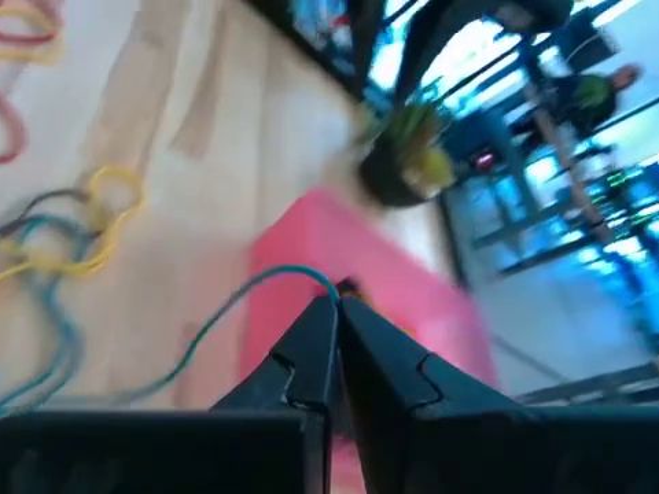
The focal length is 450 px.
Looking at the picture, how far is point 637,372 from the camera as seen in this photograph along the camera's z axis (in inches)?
105.02

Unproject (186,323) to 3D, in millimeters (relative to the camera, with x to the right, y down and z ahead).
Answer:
(-88, 46, 269)

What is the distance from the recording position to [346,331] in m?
0.09

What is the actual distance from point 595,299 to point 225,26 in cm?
402.9

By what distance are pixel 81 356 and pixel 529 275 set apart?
4229 mm

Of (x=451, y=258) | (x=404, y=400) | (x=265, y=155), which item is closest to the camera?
(x=404, y=400)

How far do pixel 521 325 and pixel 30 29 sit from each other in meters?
3.69

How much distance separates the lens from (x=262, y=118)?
43.5 cm

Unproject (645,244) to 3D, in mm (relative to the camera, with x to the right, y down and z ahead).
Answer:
(2450, -16, 3584)

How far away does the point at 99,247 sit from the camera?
9.62 inches

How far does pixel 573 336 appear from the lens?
4.08 meters

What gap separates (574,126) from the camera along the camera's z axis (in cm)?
352.6

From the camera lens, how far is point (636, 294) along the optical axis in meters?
3.63

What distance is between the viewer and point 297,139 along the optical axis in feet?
1.54

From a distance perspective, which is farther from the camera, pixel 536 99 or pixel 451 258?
pixel 536 99

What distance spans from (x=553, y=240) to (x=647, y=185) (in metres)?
0.80

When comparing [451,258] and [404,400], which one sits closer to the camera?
[404,400]

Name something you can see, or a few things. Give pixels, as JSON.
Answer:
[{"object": "blue band", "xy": [268, 275]}]
